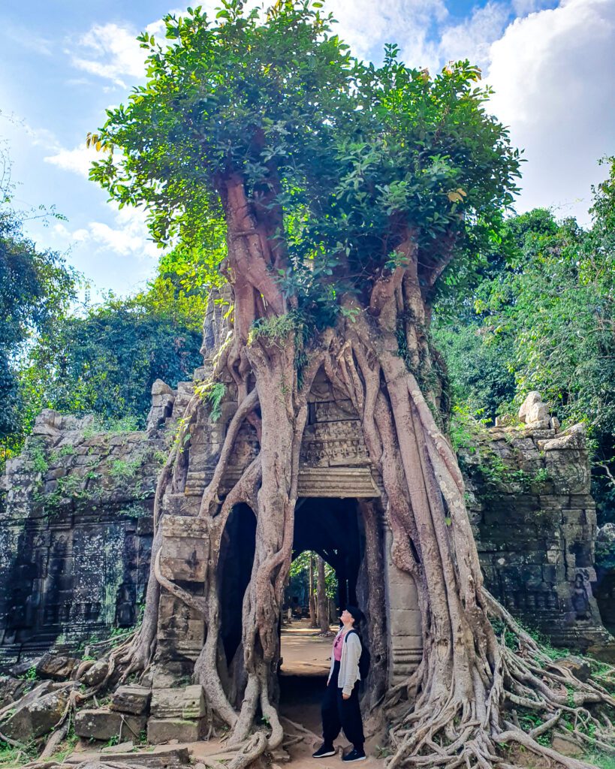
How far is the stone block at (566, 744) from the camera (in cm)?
439.1
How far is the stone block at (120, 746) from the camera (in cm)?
465.2
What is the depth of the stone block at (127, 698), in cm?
510.9
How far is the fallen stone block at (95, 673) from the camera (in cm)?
567.6
